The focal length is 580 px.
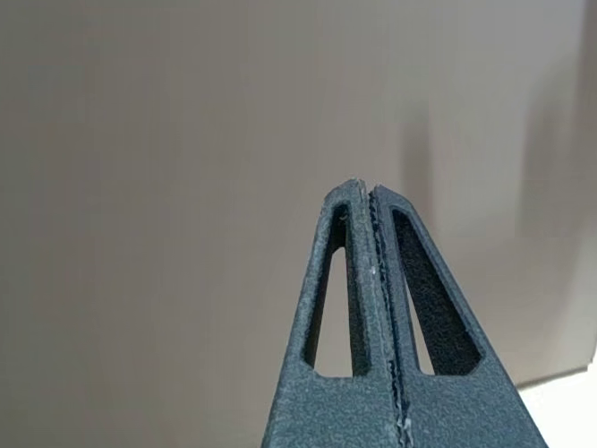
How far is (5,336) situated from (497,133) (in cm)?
53.6

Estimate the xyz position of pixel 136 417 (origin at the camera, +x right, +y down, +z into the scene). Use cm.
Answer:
(-20.9, 24.9, 75.1)

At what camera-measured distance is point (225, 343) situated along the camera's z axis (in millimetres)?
675

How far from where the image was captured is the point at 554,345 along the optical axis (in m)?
0.79

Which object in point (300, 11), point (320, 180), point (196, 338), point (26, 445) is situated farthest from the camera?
point (26, 445)

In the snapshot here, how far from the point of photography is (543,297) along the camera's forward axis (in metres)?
0.71

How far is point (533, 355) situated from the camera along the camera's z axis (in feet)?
2.61

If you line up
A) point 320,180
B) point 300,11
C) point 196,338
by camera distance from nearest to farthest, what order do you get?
point 300,11, point 320,180, point 196,338

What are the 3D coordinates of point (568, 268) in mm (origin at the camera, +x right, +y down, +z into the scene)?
(320, 53, 682)

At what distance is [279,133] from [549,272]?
385 mm

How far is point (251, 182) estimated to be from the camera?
1.734ft

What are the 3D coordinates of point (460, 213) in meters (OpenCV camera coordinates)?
(0.165, -0.010, 0.593)

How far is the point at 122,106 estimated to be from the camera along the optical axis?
0.46 metres

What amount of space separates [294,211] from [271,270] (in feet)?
0.26

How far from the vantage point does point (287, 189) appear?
541 millimetres

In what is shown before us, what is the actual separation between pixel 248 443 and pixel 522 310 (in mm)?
421

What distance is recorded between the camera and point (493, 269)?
659 millimetres

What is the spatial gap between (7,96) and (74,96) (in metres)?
0.05

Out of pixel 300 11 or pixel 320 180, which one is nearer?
pixel 300 11

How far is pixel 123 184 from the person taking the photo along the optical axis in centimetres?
51.1

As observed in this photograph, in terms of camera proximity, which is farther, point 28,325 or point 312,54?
point 28,325

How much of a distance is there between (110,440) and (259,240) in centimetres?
39.8

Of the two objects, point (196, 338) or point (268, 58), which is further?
point (196, 338)
